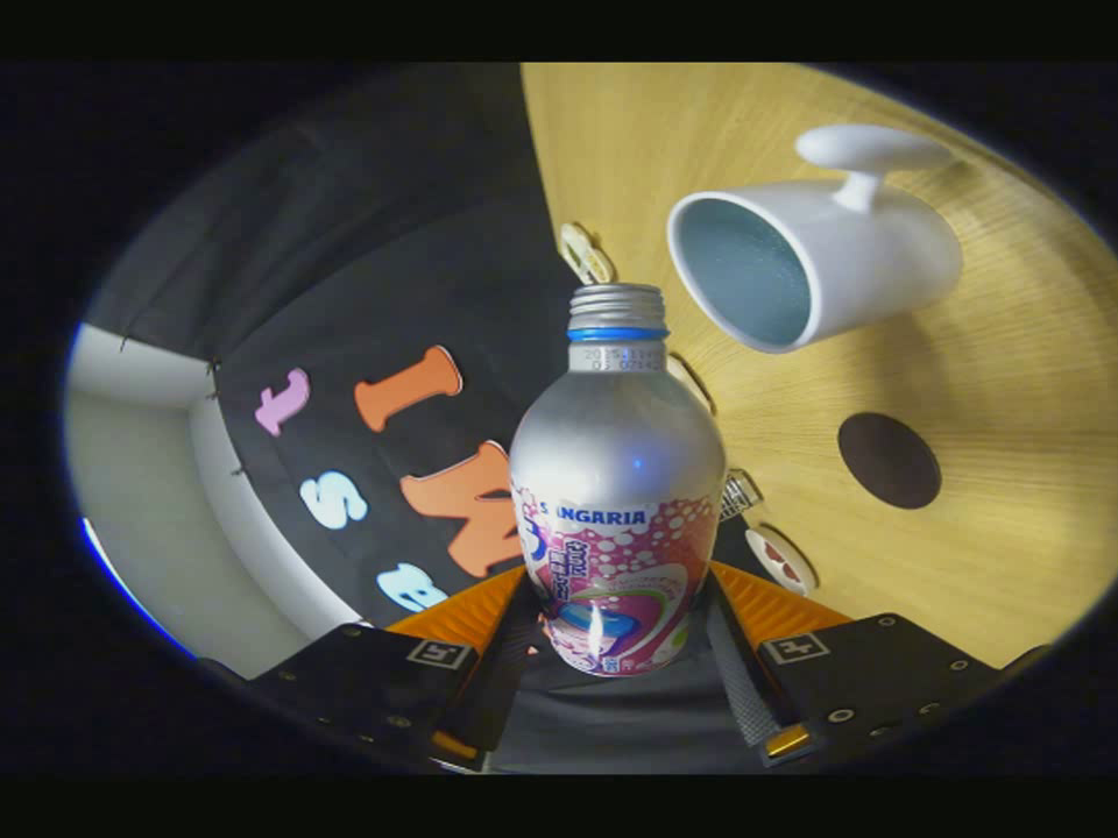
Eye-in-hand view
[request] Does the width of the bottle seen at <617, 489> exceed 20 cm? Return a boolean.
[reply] False
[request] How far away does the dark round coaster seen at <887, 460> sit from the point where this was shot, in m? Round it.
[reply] I'd estimate 0.20 m.
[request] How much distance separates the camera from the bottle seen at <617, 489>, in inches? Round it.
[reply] It's roughly 4 in from the lens.
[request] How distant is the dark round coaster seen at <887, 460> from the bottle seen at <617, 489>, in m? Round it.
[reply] roughly 0.21 m
